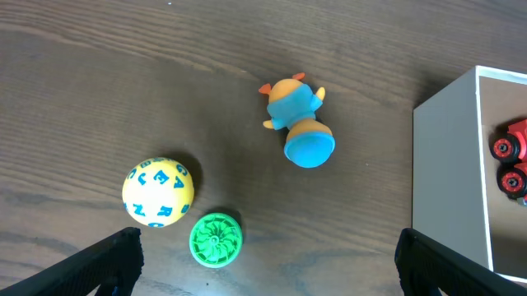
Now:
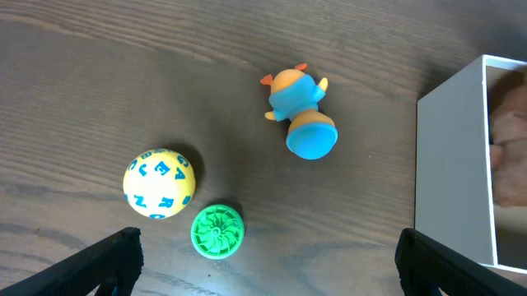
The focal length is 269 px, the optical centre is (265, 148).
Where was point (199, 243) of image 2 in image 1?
[198, 252]
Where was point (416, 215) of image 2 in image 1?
[413, 222]
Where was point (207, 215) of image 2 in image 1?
[206, 224]
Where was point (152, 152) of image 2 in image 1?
[151, 161]
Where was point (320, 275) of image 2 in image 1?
[318, 283]
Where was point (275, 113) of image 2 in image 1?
[273, 122]
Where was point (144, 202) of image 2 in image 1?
[143, 211]
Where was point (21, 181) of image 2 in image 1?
[20, 189]
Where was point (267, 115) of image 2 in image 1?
[265, 124]
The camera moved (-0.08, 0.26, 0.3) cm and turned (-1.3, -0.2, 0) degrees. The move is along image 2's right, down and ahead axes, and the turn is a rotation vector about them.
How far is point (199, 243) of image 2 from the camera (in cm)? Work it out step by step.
In image 1: (198, 252)
Lens distortion: small
Corrected for the turn = (198, 252) rotated by (1.3, 0.2, 0) degrees = (200, 245)
Parallax in y = 245 − 243 = 2 px, too small to triangulate
Depth by eye ≈ 25.6 cm
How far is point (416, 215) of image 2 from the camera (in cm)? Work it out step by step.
In image 1: (413, 222)
Lens distortion: small
Corrected for the turn = (413, 222) rotated by (1.3, 0.2, 0) degrees = (413, 216)
Parallax in x = 413 − 416 = -3 px, too small to triangulate
Depth by eye ≈ 30.0 cm
